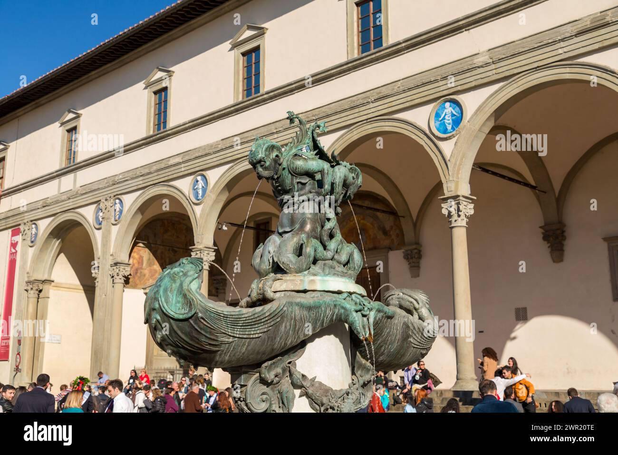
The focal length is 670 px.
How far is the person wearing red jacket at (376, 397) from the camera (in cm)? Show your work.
Edge pixels: (374, 386), (377, 412)
Physical size ≈ 32.2 cm
Apparent size = √((377 − 374)² + (412 − 386)²) = 26 px
Depth = focal length × physical size ÷ apparent size = 670 × 32.2 ÷ 26 = 829.8 cm
